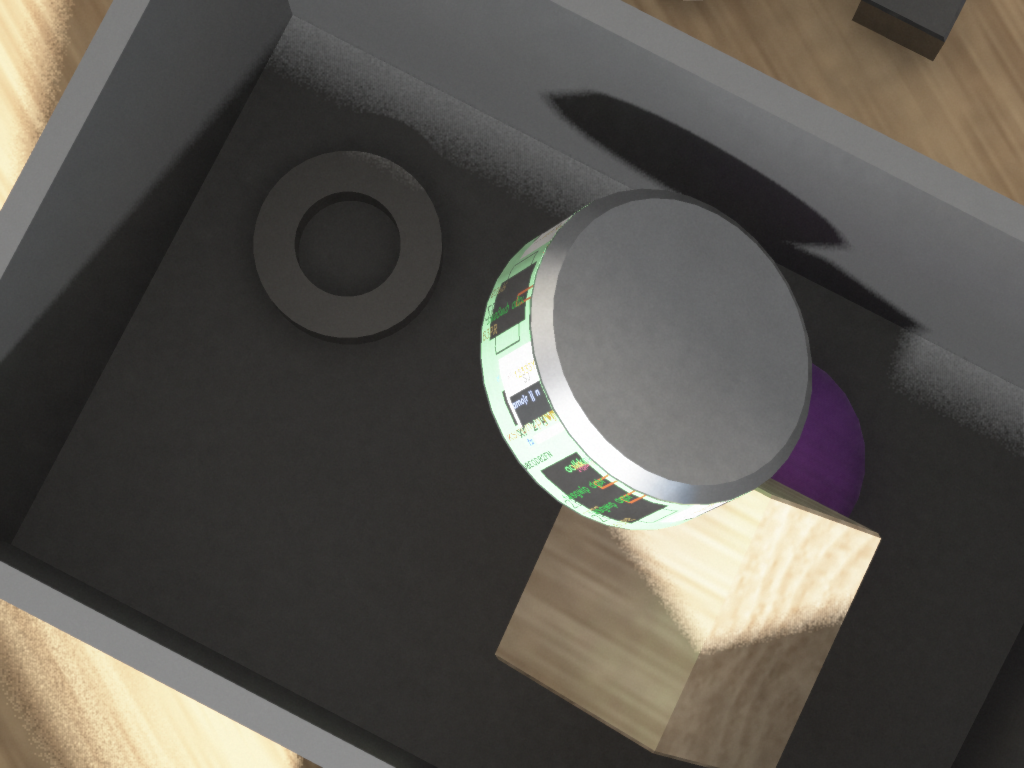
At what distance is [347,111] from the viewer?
108.7cm

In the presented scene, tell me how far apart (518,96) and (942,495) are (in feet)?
0.594

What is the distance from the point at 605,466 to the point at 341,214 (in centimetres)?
22.2

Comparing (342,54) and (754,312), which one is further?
(342,54)

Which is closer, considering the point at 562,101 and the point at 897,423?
the point at 562,101

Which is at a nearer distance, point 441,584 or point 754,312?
point 754,312

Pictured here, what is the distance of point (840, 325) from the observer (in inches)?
42.55

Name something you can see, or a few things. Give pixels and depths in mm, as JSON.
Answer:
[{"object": "block", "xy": [693, 622], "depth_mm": 937}]

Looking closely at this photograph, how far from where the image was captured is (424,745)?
42.08 inches

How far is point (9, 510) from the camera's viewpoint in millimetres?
1043

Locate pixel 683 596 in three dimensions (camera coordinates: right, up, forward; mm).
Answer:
(46, -57, 942)

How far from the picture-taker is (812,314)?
1.081m

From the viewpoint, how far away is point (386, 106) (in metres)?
1.088

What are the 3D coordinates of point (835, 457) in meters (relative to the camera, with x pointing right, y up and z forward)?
(0.093, -0.021, 1.019)

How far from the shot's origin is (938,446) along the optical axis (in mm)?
1077

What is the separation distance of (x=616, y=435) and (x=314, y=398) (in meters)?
0.210

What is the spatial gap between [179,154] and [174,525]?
0.123 metres

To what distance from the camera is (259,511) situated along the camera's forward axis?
1076 mm
